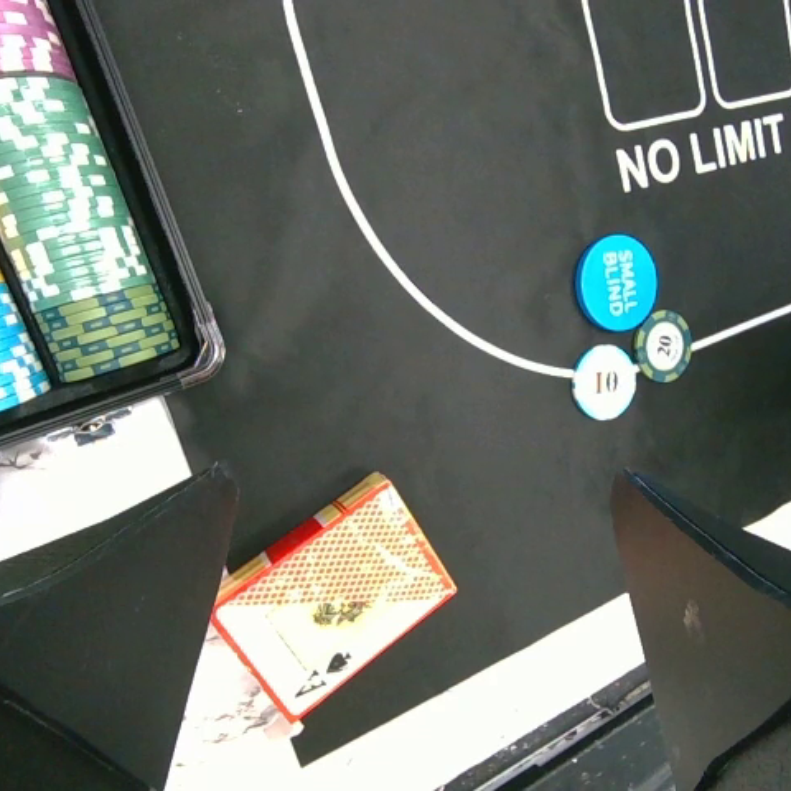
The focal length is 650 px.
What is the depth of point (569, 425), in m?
0.342
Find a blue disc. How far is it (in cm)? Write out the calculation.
Location: (615, 271)
Edge pixels: (616, 236), (616, 332)
Span in pixels = 332 − 236 = 96 px
Physical span ≈ 5.0 cm
Depth = focal length × physical span ÷ span in pixels = 650 × 5.0 ÷ 96 = 33.9 cm
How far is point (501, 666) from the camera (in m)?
0.339
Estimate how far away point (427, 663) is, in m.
0.320
